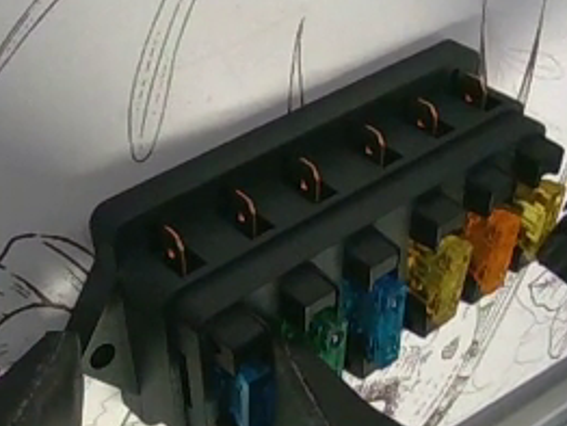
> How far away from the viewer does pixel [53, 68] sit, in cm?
12.5
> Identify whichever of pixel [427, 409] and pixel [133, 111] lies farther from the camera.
pixel [427, 409]
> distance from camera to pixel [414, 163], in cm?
16.4
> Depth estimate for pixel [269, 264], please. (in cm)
14.3
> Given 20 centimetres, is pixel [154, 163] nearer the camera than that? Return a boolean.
true
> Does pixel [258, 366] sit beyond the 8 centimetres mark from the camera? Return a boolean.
true
